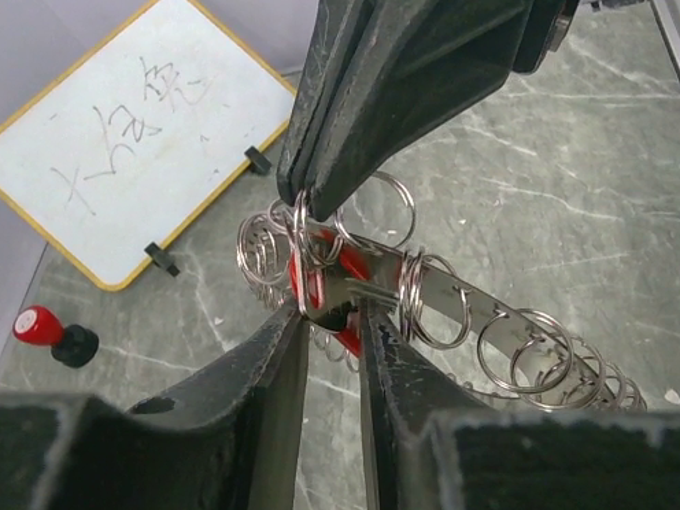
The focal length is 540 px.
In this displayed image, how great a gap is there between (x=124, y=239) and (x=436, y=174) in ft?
1.071

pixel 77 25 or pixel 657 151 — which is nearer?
pixel 657 151

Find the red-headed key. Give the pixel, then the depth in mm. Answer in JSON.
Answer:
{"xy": [317, 280], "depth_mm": 138}

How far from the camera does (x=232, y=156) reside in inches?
23.13

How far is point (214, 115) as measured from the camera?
23.34 inches

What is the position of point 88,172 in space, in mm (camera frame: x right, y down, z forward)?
(-263, -87, 567)

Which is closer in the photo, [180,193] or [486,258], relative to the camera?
[486,258]

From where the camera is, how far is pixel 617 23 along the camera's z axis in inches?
21.82

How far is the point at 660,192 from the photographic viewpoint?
1.452 feet

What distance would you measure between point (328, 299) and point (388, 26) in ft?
0.222

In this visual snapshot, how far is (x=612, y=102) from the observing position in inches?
19.93

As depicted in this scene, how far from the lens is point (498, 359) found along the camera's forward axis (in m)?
0.417

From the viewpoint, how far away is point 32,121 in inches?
22.34

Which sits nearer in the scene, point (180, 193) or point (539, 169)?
point (539, 169)

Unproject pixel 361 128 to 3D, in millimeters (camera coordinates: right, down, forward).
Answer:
(5, -29, 121)

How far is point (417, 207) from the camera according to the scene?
517 mm

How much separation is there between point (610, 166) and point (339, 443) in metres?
0.337

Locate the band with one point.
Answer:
[495,326]

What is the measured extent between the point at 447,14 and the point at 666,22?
54.0 cm
